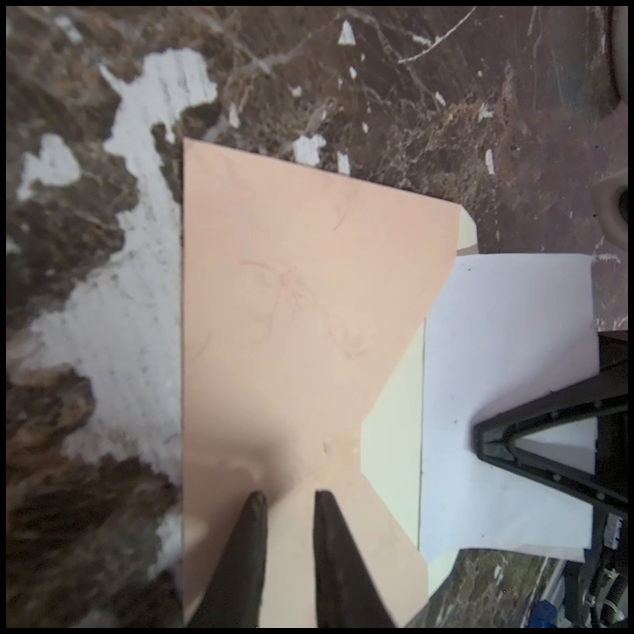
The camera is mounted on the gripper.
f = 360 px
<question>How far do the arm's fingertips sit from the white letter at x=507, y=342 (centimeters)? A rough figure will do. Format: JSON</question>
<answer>{"answer_cm": 12}</answer>
